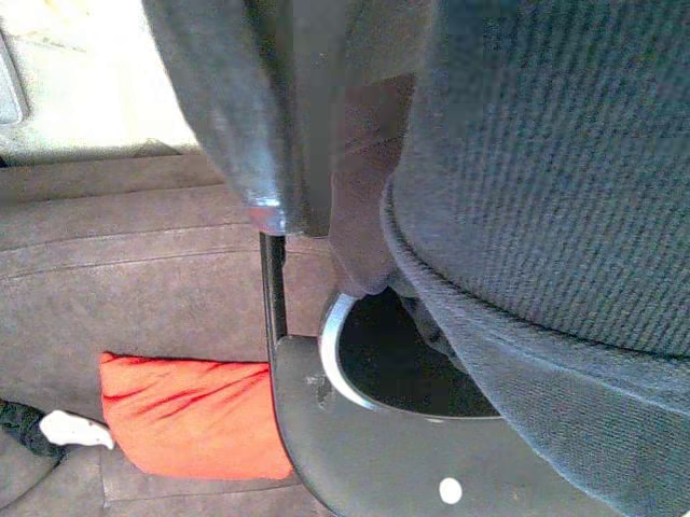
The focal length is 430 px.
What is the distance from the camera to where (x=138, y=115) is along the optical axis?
86.3 cm

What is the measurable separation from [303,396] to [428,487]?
13.9 centimetres

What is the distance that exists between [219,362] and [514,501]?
48.2cm

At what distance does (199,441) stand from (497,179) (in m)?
0.786

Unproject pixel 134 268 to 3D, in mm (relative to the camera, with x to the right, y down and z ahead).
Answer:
(-299, 7, 611)

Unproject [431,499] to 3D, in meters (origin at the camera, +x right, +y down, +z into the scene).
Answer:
(0.079, 0.212, 0.386)

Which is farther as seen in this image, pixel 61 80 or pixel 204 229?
pixel 61 80

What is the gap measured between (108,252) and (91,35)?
1.381 feet

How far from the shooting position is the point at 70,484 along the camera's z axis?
90.1 centimetres

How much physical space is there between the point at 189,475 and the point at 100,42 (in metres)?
0.825

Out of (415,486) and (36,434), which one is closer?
(415,486)

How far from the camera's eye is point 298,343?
400 mm

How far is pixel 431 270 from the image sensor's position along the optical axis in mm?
80

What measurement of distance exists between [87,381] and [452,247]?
0.843 metres

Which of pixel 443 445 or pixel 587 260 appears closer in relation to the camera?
pixel 587 260

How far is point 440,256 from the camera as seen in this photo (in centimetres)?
7.7

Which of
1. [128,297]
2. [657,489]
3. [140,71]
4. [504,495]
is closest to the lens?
[657,489]

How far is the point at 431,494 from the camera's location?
386mm

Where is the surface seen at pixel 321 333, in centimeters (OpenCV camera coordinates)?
(-1.3, 3.8, 23.6)

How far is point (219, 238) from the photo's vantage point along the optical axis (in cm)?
62.0

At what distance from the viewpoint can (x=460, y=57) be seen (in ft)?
0.198

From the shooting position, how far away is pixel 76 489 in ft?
2.945

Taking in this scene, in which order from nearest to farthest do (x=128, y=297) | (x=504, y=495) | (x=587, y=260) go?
1. (x=587, y=260)
2. (x=504, y=495)
3. (x=128, y=297)
